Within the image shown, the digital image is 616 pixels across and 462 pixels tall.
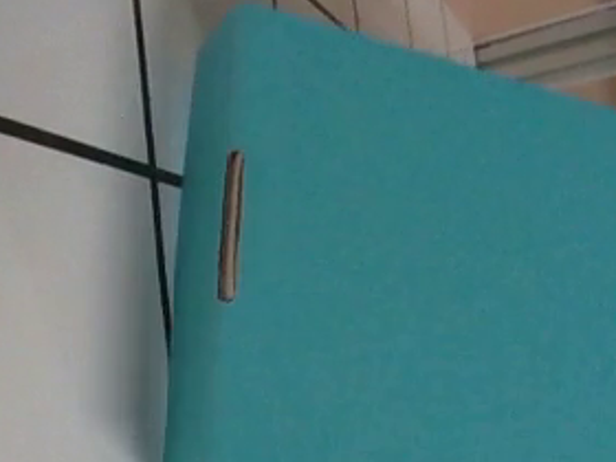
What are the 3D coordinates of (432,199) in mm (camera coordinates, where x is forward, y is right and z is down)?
(244, 33, -8)

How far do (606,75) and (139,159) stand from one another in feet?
1.861

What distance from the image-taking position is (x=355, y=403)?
21.2 centimetres

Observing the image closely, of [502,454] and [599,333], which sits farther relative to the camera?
[599,333]

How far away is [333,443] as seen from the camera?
206 mm

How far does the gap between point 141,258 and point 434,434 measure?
0.285 ft

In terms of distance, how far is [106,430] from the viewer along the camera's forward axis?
0.195m

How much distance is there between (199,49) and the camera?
10.78 inches

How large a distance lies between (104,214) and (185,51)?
7.6cm

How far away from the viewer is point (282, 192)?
223 millimetres

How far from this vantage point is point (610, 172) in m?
0.281

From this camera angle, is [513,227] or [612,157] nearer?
[513,227]

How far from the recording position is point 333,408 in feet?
0.685

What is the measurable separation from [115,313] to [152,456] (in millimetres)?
37

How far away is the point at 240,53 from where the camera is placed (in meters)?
0.233

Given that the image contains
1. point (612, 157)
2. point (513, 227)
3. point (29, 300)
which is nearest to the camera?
point (29, 300)

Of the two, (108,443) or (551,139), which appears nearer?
(108,443)

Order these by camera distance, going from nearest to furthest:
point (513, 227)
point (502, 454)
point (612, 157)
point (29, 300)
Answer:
point (29, 300)
point (502, 454)
point (513, 227)
point (612, 157)

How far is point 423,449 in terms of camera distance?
0.714 ft

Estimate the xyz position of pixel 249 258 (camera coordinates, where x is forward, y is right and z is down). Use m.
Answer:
(0.212, -0.014, 0.007)

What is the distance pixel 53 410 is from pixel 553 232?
0.505 feet

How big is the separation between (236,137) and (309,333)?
0.053 m

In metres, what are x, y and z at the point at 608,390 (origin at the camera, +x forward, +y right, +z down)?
(0.256, 0.084, 0.046)
